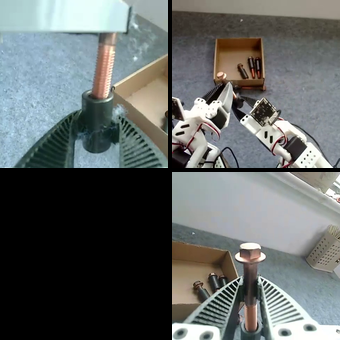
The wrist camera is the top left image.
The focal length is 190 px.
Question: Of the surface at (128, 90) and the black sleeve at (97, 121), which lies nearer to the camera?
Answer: The black sleeve at (97, 121)

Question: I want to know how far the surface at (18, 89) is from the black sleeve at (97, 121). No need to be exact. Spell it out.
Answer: Twenty-five centimetres

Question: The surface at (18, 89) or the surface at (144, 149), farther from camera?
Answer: The surface at (18, 89)

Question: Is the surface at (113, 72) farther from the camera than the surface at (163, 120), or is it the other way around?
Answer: The surface at (113, 72)

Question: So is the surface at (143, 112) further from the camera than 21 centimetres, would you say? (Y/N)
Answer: Y

